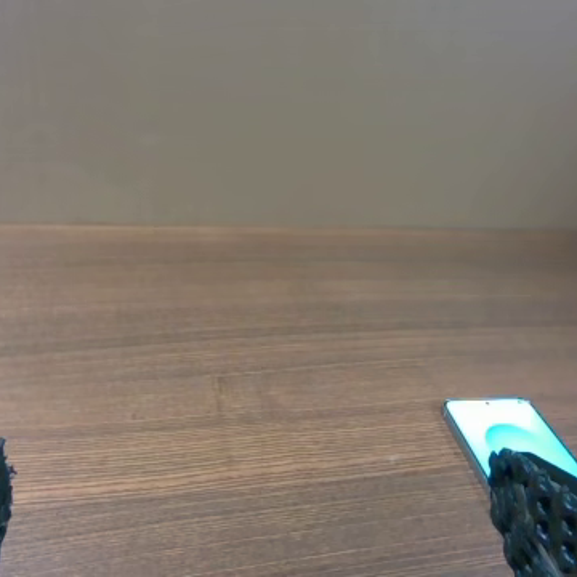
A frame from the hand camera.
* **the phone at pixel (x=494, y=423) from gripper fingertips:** 32 cm.
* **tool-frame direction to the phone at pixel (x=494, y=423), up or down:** Down.
